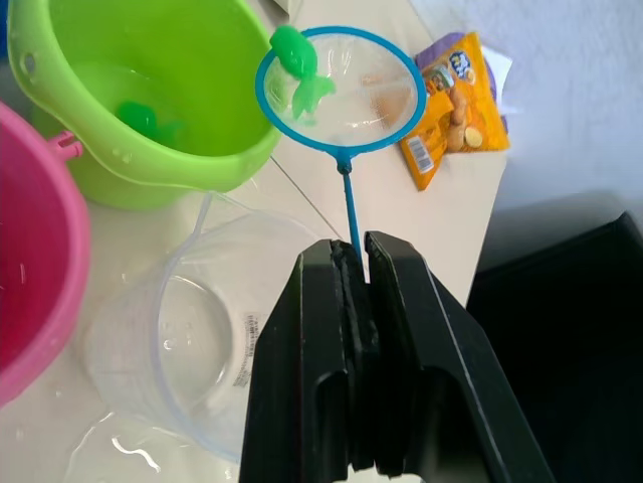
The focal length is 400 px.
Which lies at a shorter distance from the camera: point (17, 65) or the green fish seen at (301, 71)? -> point (17, 65)
